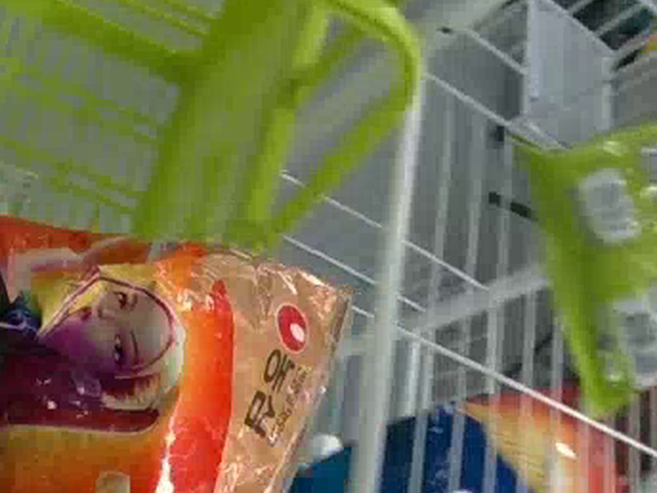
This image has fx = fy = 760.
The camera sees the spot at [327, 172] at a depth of 289mm.
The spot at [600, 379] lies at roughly 436mm from the camera.
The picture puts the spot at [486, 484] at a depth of 413mm.
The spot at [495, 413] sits 418mm from the camera.
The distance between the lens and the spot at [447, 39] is 440mm.
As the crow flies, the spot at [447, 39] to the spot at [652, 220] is 149mm.
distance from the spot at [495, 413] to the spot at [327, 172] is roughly 199mm
